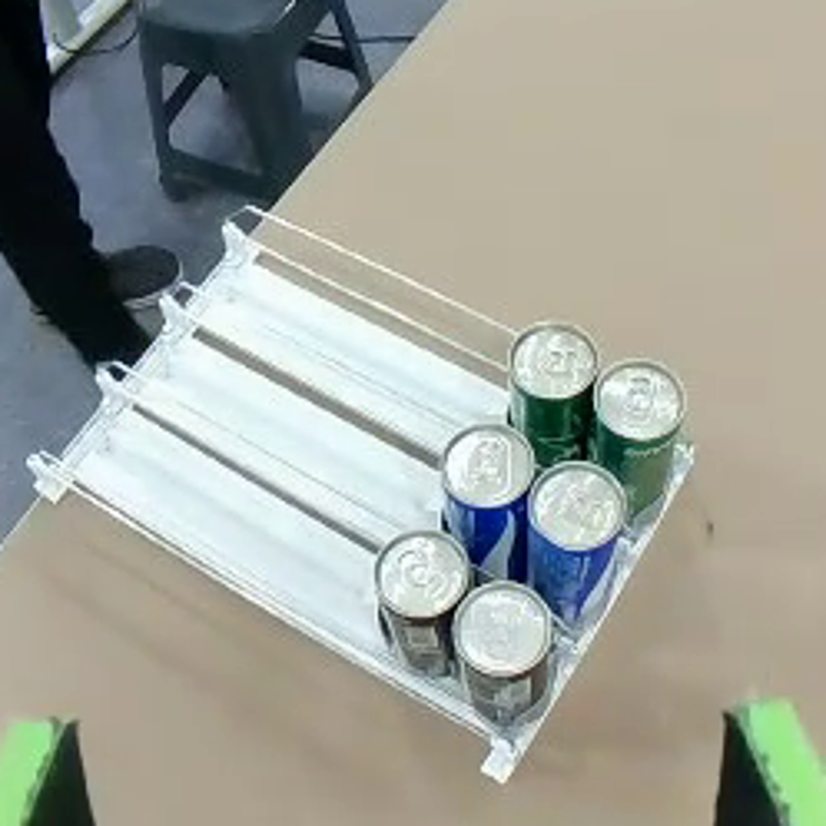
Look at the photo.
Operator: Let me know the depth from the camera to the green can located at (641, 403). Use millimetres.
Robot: 651 millimetres
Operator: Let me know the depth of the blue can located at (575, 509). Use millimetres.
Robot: 622 millimetres
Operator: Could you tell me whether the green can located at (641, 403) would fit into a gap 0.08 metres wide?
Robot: yep
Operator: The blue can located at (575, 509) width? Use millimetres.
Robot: 46 millimetres
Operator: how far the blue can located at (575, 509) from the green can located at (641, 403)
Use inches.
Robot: 2.9 inches
